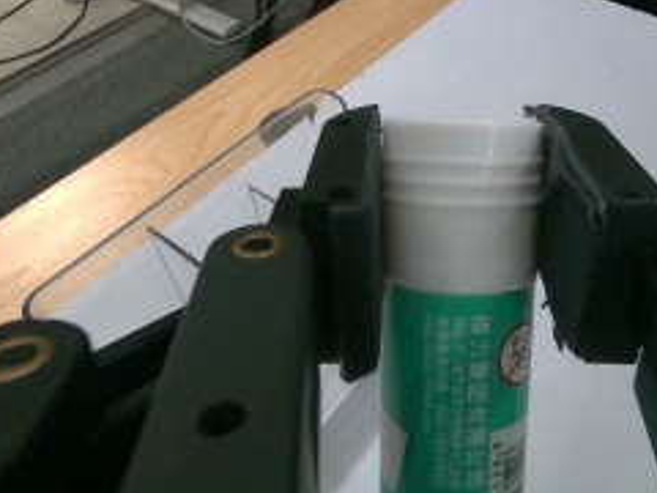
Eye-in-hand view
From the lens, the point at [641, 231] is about 0.076 m away.
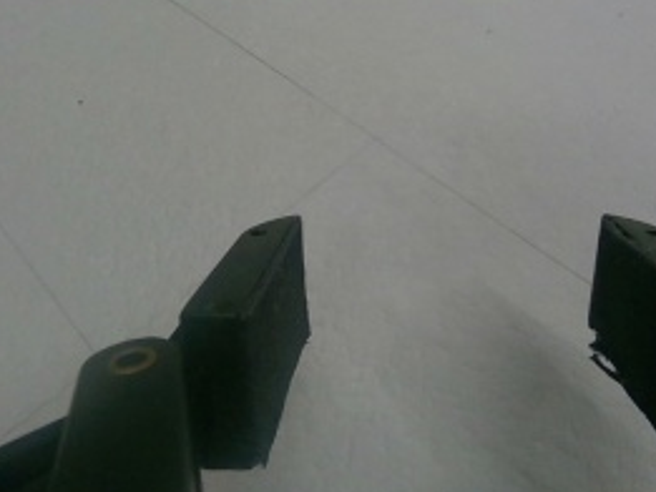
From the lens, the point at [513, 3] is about 0.186 m away.
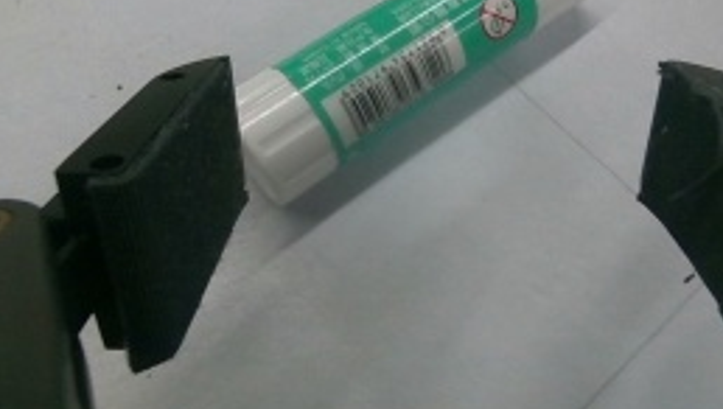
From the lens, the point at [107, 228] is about 0.074 m away.
